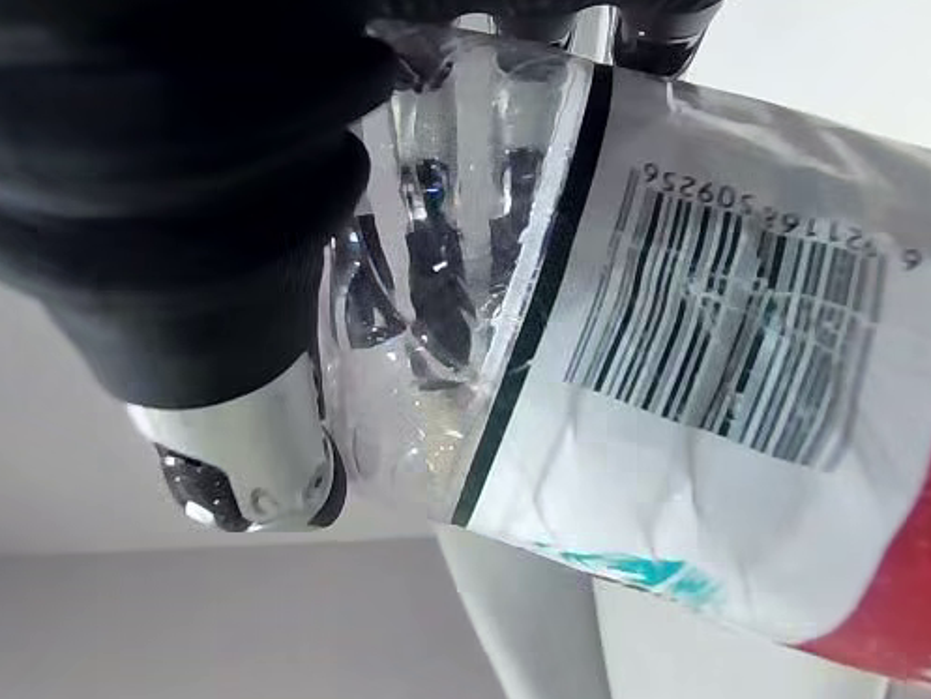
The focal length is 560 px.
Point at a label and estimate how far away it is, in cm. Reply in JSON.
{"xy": [712, 430], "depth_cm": 7.6}
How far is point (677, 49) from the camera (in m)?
0.10
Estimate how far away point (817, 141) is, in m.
0.08
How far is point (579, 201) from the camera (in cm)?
7.7
